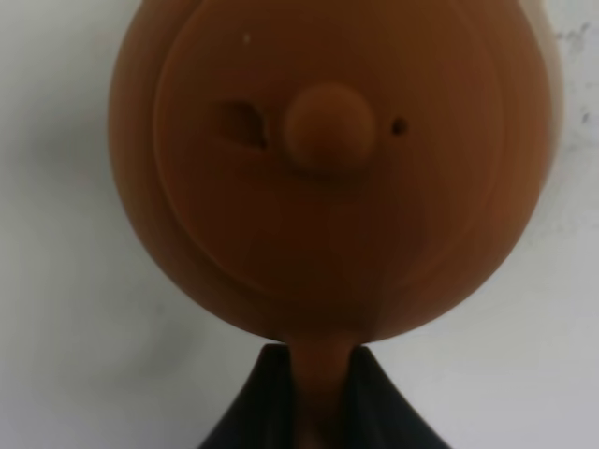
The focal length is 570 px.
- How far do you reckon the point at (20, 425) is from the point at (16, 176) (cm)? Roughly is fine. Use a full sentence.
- The real-world distance between the point at (20, 425) and the point at (16, 176) is approximately 8 centimetres.
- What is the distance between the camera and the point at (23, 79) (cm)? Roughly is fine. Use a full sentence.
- The depth of the point at (23, 79) is 18 centimetres.
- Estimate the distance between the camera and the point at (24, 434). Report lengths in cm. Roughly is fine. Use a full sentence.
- The range from the camera to the point at (24, 434) is 19 centimetres.
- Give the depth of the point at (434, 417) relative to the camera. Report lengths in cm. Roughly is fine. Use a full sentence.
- As far as I can tell, the point at (434, 417) is 19 centimetres from the camera.
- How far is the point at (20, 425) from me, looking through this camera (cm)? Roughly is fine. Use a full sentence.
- Along the camera's viewing axis, the point at (20, 425) is 19 centimetres out.
